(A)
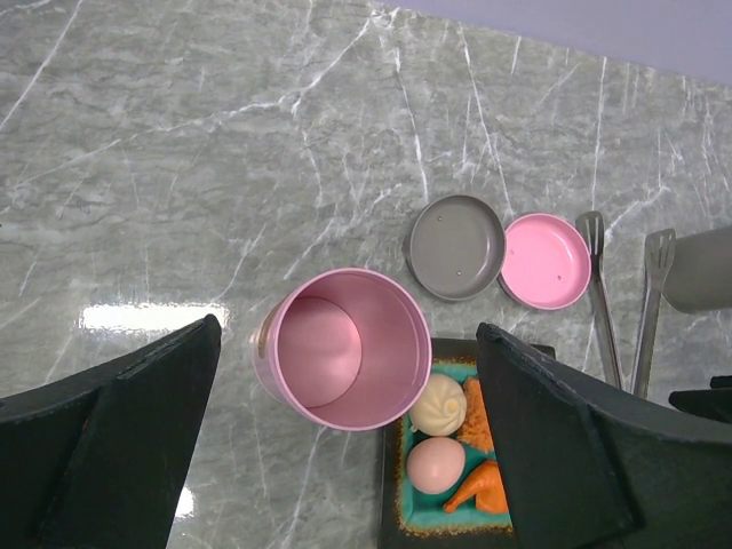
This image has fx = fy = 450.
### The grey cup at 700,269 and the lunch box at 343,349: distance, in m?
0.458

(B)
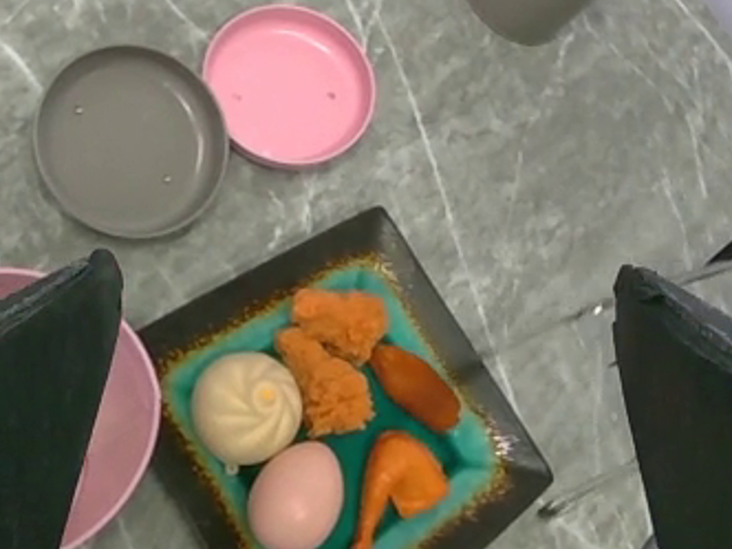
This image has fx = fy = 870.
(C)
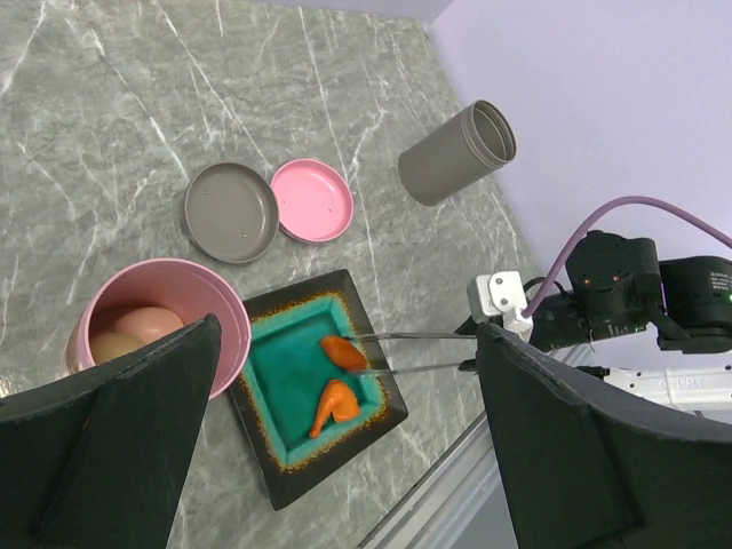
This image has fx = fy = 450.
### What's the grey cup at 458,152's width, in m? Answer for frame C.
0.097

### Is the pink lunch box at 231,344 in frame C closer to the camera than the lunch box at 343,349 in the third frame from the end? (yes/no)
Yes

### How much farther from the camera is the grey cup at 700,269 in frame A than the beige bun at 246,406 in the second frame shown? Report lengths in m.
0.108

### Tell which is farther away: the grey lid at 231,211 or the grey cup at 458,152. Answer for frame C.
grey cup

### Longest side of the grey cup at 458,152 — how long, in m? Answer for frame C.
0.184

